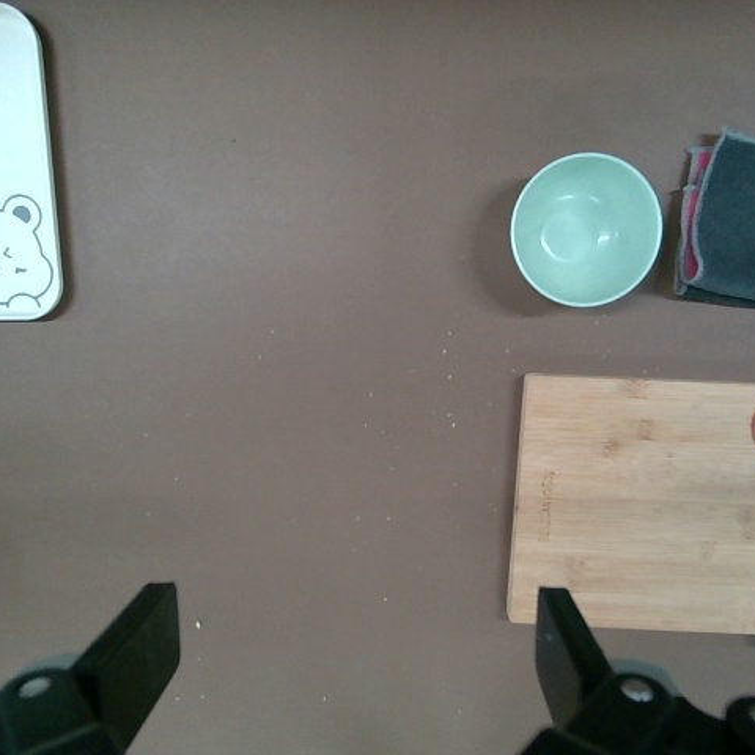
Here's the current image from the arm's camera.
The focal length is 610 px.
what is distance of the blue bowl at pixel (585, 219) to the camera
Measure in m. The camera is 0.519 metres from the blue bowl at pixel (585, 219).
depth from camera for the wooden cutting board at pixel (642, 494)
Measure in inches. Looks like 21.9 inches.
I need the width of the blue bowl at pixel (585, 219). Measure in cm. Around 11.9 centimetres, I'd say.
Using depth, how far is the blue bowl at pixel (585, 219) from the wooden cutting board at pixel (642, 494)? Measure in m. They're about 0.253 metres apart.
